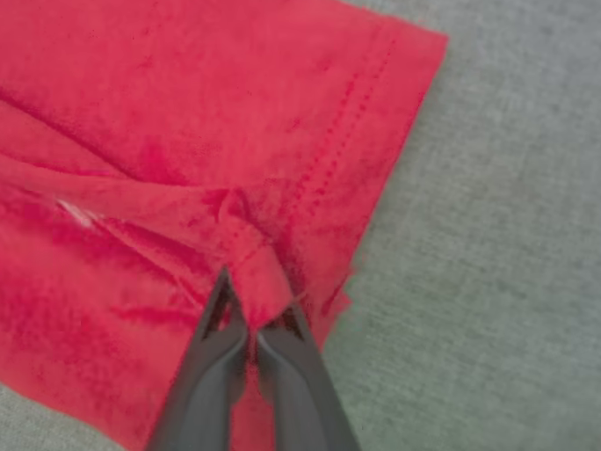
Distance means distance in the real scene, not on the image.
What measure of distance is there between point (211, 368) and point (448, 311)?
2.86 inches

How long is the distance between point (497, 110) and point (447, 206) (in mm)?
29

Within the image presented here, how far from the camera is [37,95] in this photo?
123 mm

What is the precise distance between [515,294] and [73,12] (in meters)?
0.15

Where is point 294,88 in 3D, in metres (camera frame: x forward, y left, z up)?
(0.122, 0.002, 0.038)

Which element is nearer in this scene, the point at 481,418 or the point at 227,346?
the point at 227,346

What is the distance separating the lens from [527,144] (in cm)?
12.3

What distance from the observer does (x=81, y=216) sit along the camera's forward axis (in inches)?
4.72

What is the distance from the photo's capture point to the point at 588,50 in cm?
12.6

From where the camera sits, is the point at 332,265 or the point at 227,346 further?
the point at 332,265

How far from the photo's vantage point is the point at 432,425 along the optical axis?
0.387 ft

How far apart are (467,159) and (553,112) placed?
2.6 centimetres

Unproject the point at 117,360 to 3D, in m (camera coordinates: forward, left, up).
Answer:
(0.116, 0.053, -0.039)

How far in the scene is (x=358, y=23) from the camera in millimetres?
122

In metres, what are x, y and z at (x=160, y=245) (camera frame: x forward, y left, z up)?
(0.115, 0.039, -0.005)

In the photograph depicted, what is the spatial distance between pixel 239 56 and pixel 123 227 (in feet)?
0.19

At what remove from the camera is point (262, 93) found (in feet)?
0.40

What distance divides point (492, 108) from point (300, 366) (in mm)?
91

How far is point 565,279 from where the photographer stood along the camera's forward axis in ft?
0.40

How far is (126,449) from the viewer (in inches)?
4.64
